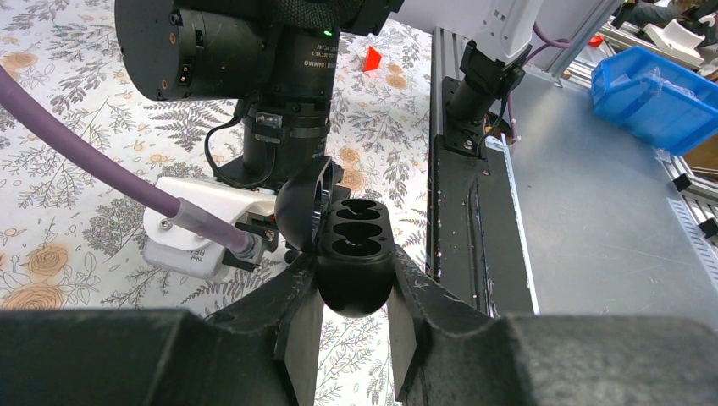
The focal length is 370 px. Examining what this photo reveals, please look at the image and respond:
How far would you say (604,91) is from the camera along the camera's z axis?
75.0 centimetres

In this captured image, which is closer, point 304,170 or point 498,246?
point 304,170

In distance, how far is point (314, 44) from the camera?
0.684 feet

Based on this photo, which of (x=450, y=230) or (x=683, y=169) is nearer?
(x=450, y=230)

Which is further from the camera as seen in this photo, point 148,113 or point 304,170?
point 148,113

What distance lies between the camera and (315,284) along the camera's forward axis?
0.111 m

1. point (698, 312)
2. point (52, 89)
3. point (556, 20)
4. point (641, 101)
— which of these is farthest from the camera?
point (556, 20)

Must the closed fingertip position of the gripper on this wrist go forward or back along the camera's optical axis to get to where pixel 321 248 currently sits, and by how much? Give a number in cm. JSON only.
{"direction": "back", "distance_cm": 4.1}

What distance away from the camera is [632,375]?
0.101 ft

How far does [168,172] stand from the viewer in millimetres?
395

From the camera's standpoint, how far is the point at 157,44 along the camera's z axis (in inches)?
6.07

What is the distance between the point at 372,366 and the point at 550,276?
0.273 metres

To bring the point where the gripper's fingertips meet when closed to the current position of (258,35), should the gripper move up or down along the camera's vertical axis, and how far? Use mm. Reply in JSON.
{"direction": "up", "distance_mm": 107}

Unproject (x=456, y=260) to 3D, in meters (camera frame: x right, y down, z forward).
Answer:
(0.116, 0.064, 0.439)

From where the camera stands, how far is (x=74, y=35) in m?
0.476

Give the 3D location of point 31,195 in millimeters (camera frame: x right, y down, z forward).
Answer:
(-308, -10, 337)

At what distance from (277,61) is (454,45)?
2.258 feet

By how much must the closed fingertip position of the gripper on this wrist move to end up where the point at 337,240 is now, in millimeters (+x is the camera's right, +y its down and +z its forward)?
(-5, -9, -40)

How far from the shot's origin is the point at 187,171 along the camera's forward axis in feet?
1.323

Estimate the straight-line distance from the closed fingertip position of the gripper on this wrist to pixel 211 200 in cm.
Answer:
8.6

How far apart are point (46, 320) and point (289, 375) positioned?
4.7 centimetres

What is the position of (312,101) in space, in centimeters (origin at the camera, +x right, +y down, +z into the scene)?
(-3.1, -6.6, 22.9)

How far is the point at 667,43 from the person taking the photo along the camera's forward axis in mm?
1135

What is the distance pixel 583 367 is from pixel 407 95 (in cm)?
62.9

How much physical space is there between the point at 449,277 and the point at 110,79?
0.479 m

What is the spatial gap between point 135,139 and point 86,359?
0.449 metres

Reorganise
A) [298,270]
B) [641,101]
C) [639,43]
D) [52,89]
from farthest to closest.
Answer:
[639,43] → [641,101] → [52,89] → [298,270]
